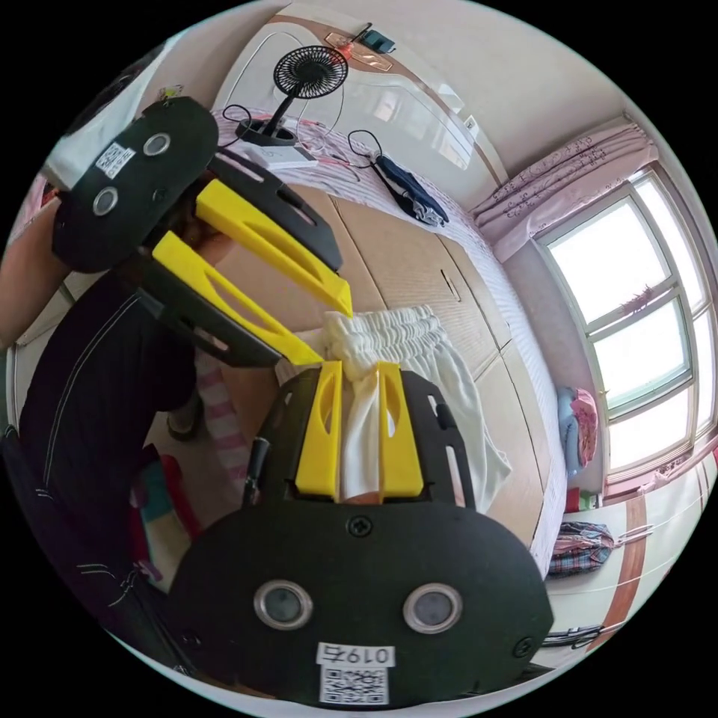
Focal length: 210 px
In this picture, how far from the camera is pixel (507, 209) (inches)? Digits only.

69.7

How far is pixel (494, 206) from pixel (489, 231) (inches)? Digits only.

13.5

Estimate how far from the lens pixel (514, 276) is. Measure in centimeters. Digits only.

217.4

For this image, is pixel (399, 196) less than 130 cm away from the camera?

Yes

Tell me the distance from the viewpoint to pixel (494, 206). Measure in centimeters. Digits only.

186.2

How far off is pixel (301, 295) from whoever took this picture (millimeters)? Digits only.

347

